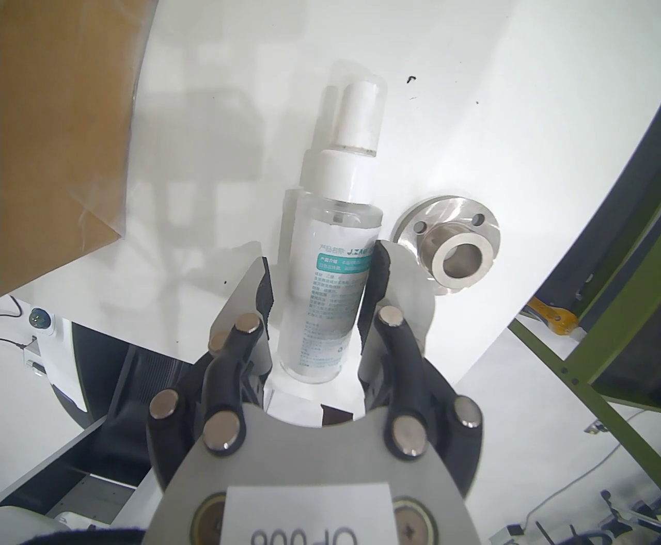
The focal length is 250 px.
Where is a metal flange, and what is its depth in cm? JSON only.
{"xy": [453, 235], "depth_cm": 11.3}
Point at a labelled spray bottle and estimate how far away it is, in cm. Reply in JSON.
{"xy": [338, 222], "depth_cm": 9.7}
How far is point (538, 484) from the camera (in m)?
1.368
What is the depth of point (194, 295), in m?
0.159
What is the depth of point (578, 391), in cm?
38.6
